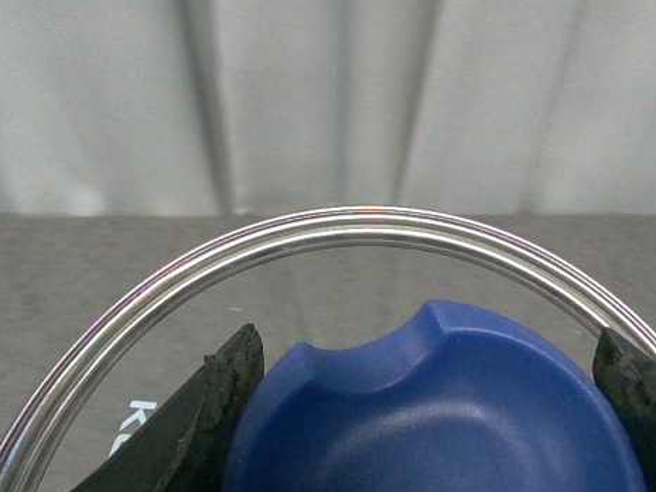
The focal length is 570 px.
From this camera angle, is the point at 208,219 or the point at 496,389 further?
the point at 208,219

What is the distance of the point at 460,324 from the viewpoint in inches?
3.41

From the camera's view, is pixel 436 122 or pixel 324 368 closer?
pixel 324 368

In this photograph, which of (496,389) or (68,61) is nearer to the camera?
(496,389)

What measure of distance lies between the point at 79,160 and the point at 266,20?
0.571 feet

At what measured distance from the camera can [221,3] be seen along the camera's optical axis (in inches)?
12.06

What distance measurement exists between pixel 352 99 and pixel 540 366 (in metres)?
0.31

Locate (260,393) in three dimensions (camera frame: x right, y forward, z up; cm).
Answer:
(-1.0, 8.4, -2.2)

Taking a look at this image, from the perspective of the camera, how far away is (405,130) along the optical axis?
39.2 centimetres

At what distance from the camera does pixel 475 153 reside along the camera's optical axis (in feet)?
1.29

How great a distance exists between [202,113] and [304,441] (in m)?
0.33

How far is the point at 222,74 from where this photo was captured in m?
0.34

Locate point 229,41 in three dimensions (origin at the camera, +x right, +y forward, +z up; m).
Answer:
(-0.055, 0.322, 0.115)

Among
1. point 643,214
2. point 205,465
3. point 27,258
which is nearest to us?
point 205,465

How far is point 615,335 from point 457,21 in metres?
0.27

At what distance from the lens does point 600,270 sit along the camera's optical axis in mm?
400

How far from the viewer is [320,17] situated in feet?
1.06

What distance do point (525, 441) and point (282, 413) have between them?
38mm

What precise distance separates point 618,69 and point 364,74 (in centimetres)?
16.9

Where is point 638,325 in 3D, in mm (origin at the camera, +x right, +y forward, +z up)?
(74, 130, -19)

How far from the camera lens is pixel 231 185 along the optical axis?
1.369ft

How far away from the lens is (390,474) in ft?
0.28

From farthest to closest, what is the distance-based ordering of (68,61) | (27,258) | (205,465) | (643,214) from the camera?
(643,214) > (27,258) > (68,61) > (205,465)
